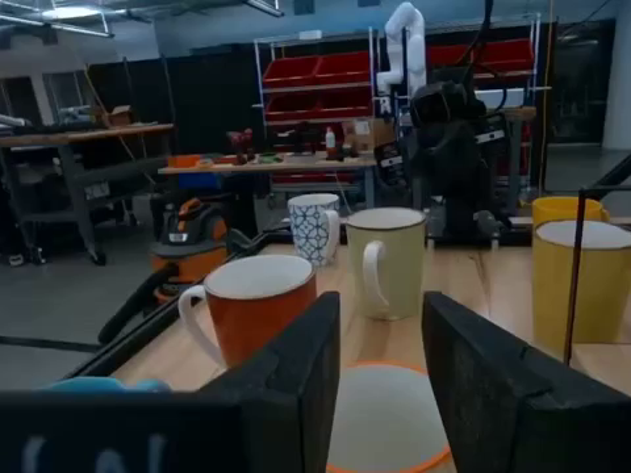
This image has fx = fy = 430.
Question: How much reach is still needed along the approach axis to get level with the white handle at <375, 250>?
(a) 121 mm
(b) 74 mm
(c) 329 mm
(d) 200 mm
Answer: (c)

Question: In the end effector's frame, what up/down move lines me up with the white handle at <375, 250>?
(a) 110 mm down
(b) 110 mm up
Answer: (a)

